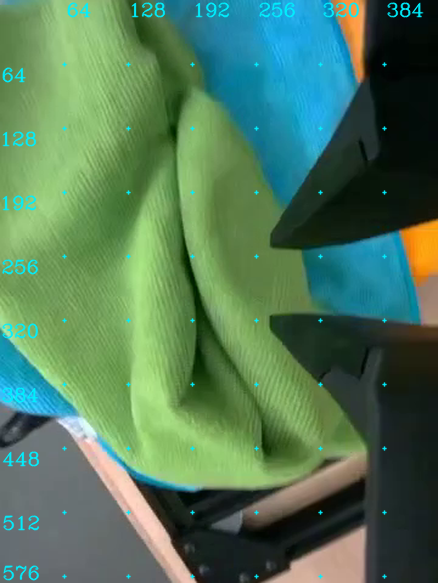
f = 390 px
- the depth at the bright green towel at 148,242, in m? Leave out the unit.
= 0.169
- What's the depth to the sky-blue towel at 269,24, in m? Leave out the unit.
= 0.197
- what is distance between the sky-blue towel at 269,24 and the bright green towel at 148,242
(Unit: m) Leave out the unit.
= 0.126
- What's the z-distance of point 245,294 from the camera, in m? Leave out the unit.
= 0.161
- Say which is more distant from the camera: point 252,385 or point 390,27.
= point 252,385
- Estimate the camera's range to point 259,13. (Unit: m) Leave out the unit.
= 0.196
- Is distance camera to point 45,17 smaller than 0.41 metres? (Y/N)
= Y.
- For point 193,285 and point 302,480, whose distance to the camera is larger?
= point 302,480
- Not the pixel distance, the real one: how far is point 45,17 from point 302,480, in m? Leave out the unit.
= 0.294
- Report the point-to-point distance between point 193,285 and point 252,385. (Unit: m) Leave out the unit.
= 0.048
